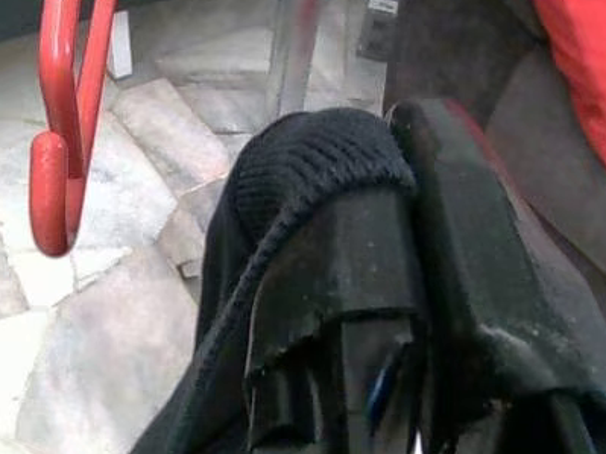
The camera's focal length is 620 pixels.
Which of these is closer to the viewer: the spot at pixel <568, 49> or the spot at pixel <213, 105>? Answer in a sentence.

Checking the spot at pixel <568, 49> against the spot at pixel <213, 105>, the one with less depth is the spot at pixel <568, 49>.

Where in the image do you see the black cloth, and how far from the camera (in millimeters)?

<304, 164>, 72mm

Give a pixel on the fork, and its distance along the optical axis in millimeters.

I can't answer that: there isn't a fork in the photo.

